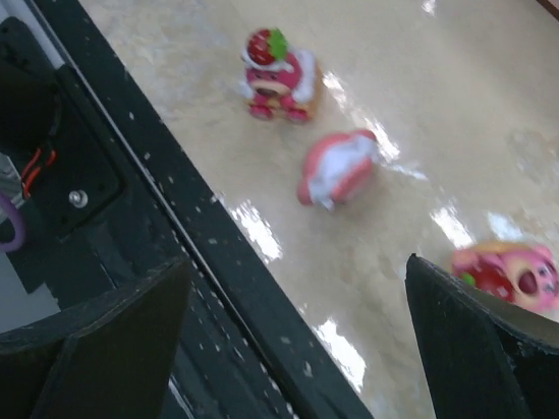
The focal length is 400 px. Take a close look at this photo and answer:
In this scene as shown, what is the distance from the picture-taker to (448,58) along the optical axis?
0.27 metres

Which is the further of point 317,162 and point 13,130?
point 13,130

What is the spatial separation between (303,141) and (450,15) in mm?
134

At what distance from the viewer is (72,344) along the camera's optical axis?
0.248ft

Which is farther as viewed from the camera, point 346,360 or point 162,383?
point 346,360

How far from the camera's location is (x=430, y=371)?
4.65 inches

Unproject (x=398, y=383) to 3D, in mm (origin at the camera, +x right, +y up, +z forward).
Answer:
(76, -112, 250)

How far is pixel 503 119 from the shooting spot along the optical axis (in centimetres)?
25.5

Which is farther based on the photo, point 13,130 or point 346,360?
point 13,130

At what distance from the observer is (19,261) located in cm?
32.9

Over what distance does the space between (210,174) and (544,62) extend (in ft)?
0.79

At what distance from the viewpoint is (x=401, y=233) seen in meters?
0.26

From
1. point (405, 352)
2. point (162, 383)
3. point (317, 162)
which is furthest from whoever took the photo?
point (405, 352)

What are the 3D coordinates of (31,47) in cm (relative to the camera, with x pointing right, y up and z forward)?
(-21.4, 14.0, 35.6)

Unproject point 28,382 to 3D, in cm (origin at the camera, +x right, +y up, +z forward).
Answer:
(-3.9, -2.7, 6.3)

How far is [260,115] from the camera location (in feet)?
0.95

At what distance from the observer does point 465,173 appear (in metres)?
0.26

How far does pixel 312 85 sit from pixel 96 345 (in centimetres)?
21.9

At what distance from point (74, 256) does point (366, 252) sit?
0.727ft

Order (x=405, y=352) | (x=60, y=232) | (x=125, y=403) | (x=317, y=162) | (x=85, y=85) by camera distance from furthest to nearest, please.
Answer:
(x=85, y=85)
(x=60, y=232)
(x=405, y=352)
(x=317, y=162)
(x=125, y=403)

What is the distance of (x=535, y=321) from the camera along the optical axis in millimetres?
82

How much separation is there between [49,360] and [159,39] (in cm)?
31.7

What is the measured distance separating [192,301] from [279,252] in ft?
0.24
